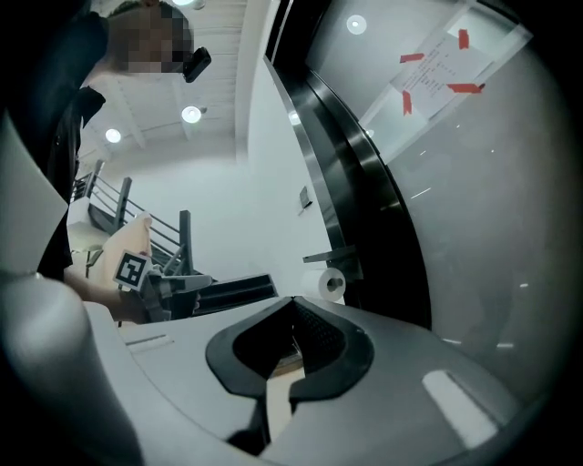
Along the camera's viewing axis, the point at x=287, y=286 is 4.1 ft out.
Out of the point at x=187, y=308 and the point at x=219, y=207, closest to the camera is the point at x=187, y=308.
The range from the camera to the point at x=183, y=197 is 10.7 ft.
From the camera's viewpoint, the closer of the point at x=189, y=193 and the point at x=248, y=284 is the point at x=248, y=284.
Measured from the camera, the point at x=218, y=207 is 11.3 ft away.
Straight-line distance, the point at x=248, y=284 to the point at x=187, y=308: 6.5 ft.
